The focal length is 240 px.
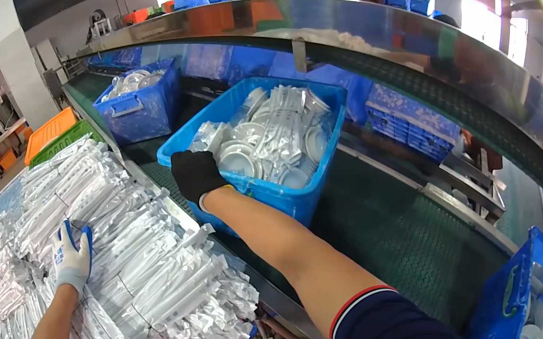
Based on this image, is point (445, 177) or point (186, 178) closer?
point (186, 178)

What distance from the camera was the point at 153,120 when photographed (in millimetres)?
1049

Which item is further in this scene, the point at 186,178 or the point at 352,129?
the point at 352,129

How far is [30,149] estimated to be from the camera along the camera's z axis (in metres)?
0.810

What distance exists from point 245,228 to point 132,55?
87.86 inches

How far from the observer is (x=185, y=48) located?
1419 millimetres

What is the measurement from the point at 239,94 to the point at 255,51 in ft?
1.416

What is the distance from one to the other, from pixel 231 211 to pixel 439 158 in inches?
34.07

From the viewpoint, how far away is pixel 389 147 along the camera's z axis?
937mm

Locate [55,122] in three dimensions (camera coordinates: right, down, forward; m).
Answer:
(-1.329, -0.354, 1.018)

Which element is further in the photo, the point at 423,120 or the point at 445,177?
the point at 445,177

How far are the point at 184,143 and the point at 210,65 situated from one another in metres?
0.879

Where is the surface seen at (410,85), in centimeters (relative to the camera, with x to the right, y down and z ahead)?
(29.4, -18.0, 41.2)

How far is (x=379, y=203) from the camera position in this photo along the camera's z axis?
2.437 feet

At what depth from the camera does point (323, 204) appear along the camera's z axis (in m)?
0.759

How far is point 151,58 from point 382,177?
1.915 m

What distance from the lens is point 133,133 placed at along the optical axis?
3.484 ft

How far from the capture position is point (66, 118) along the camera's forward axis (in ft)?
3.263

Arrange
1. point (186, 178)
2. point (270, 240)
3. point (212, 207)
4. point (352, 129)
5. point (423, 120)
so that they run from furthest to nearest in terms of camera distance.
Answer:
point (352, 129), point (423, 120), point (186, 178), point (212, 207), point (270, 240)

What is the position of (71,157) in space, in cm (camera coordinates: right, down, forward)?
(-64.2, -6.2, 57.3)

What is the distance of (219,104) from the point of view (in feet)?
2.373

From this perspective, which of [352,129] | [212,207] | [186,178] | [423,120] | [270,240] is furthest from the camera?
[352,129]

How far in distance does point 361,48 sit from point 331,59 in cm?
82.9
